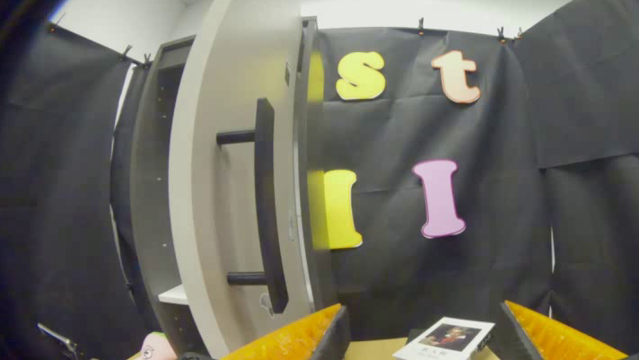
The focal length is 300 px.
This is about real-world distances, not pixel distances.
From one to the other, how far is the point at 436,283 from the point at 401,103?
2.445ft

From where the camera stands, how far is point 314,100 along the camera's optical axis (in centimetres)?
60.5

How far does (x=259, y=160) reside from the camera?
0.165 meters

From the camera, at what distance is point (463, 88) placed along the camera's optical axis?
0.943 metres

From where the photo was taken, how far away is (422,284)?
0.848 m

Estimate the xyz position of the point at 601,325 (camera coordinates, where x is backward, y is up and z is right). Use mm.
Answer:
(-436, -524, 813)

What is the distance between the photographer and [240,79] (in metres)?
0.217

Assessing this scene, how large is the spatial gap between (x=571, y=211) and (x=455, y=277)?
477 millimetres

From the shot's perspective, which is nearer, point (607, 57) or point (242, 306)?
point (242, 306)

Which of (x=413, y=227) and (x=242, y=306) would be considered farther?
(x=413, y=227)

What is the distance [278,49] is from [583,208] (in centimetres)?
92.8

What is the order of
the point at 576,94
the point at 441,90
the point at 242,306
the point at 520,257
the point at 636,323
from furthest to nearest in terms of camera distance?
1. the point at 441,90
2. the point at 520,257
3. the point at 576,94
4. the point at 636,323
5. the point at 242,306

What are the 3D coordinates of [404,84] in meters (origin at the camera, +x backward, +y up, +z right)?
(-1.018, 0.423, 0.303)

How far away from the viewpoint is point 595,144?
53.6 cm

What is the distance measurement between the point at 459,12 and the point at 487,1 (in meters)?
0.191

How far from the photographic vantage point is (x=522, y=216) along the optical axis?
78.6cm

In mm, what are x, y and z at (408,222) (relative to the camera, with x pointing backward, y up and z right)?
(-892, -158, 289)

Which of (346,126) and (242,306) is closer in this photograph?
(242,306)

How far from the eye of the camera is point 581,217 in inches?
23.40

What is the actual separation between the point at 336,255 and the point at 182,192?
32.23 inches

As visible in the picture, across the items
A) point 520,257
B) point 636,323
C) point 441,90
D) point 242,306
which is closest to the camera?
point 242,306

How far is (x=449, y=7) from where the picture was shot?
3.479 ft

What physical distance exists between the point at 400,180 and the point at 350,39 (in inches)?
28.63
